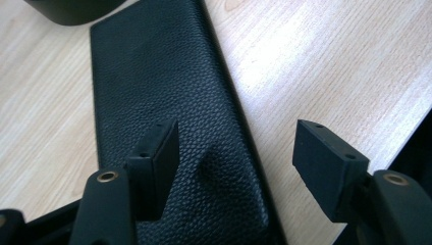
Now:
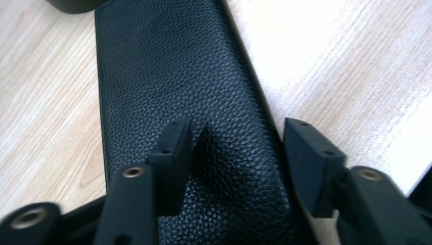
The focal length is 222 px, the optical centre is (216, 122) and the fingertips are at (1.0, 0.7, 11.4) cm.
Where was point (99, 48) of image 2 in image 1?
[94, 64]
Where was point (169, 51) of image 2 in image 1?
[161, 72]
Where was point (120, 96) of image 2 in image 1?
[114, 112]
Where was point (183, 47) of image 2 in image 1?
[174, 69]
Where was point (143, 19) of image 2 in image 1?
[136, 40]
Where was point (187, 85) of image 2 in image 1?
[177, 104]
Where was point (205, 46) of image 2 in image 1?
[193, 70]
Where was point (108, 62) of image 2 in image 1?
[103, 79]
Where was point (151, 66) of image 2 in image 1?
[143, 85]
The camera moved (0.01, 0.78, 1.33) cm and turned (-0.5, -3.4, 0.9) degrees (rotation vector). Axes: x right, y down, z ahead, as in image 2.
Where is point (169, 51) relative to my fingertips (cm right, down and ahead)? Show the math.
Same point in image 1: (161, 72)
Lens distortion: small
Without the rotation = (161, 72) rotated by (0.5, 3.4, -0.9) degrees = (174, 71)
Shift in y = 71 - 51 = 20 px
Pixels from centre = 71 - 122 = -51 px
Depth = (focal length * move down - pixels from centre * move ahead) / shift = (222 * 0.78 - (-51) * 1.33) / 20 = (173.16 - (-67.83)) / 20 = 240.99 / 20 = 12.0 cm
Right of the camera = (x - centre x) * depth / focal length = (169 - 216) * 12.0 / 222 = -2.5 cm
Down from the camera = (y - centre y) * depth / focal length = (51 - 122) * 12.0 / 222 = -3.8 cm
From the fingertips = (right, down, depth) - fingertips = (-2.5, -3.8, 12.0) - (1.0, 0.7, 11.4) = (-3.5, -4.5, 0.6) cm
If I closed now, would that point be between the fingertips? no
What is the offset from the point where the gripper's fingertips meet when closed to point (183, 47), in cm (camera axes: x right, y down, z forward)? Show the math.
Same point in image 1: (174, 69)
Lens distortion: small
Without the rotation = (174, 69) rotated by (0.5, 3.4, -0.9) degrees = (187, 68)
Shift in y = 68 - 47 = 21 px
Pixels from centre = 68 - 122 = -54 px
Depth = (focal length * move down - pixels from centre * move ahead) / shift = (222 * 0.78 - (-54) * 1.33) / 21 = (173.16 - (-71.82)) / 21 = 244.98 / 21 = 11.7 cm
Right of the camera = (x - centre x) * depth / focal length = (183 - 216) * 11.7 / 222 = -1.7 cm
Down from the camera = (y - centre y) * depth / focal length = (47 - 122) * 11.7 / 222 = -4.0 cm
From the fingertips = (right, down, depth) - fingertips = (-1.7, -4.0, 11.7) - (1.0, 0.7, 11.4) = (-2.7, -4.7, 0.3) cm
If I closed now, would that point be between the fingertips? no
